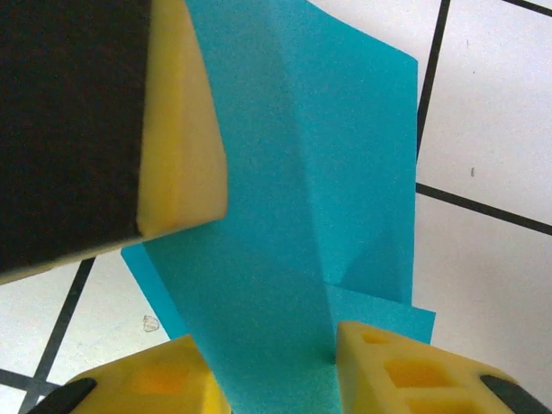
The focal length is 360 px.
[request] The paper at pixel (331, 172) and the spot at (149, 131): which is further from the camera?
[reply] My answer is the paper at pixel (331, 172).
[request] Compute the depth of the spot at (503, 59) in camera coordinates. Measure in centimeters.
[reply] Approximately 15.2 centimeters.
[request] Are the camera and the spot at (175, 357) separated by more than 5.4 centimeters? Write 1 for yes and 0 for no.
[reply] 1
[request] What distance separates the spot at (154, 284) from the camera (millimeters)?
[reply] 117 millimeters, roughly.
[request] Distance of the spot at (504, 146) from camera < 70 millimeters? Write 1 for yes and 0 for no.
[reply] 0
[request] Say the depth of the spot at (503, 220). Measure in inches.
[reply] The camera is 5.3 inches from the spot at (503, 220).
